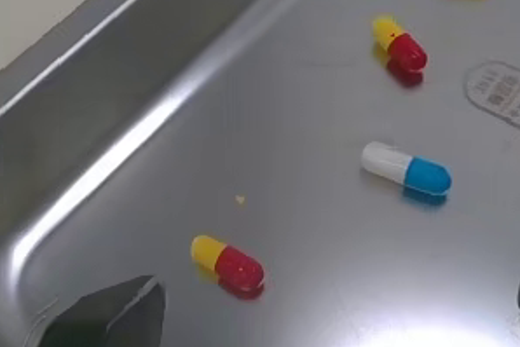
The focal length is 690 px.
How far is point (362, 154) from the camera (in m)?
0.177
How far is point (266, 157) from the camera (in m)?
0.182
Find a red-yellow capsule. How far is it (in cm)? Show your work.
Pixel: (227, 264)
Edge pixels: (191, 245), (263, 288)
Size in pixels = sqrt((263 - 191)**2 + (288 - 245)**2) = 84 px
True size ~ 2.0 cm
Depth = focal length * true size / size in pixels = 690 * 2.0 / 84 = 16.4 cm
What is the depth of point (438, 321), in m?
0.155
